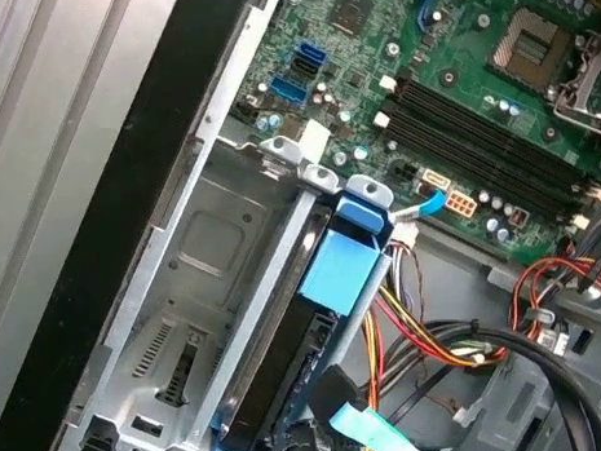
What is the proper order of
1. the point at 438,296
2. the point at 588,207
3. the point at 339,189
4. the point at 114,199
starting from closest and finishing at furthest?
the point at 114,199 < the point at 339,189 < the point at 588,207 < the point at 438,296

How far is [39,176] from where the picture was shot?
326 millimetres

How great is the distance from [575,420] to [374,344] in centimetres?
10.4

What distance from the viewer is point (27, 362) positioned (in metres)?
0.162

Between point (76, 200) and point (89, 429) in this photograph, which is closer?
point (89, 429)

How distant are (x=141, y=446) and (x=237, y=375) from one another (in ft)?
0.143

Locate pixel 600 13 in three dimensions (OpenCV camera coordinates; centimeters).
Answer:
(18.6, -13.2, 33.0)

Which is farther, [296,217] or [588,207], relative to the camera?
[588,207]

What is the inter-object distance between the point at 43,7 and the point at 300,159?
0.238 meters

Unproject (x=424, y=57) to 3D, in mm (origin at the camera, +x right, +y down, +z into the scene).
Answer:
(76, -103, 324)

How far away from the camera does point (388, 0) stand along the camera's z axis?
1.050 ft

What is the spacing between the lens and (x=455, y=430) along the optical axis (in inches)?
14.02

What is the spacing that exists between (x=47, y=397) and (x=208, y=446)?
0.064 m

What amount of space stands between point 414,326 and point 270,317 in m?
0.117

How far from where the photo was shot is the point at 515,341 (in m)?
0.285

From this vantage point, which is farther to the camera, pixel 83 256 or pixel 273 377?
pixel 273 377

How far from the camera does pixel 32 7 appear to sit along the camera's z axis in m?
0.317

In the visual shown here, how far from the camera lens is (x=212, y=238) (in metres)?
0.337

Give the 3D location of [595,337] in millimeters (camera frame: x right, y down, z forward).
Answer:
(167, 64, 288)

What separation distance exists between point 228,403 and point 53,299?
0.077m

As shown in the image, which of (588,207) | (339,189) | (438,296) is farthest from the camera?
(438,296)

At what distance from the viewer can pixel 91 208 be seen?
0.160 metres

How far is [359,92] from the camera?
32.2cm
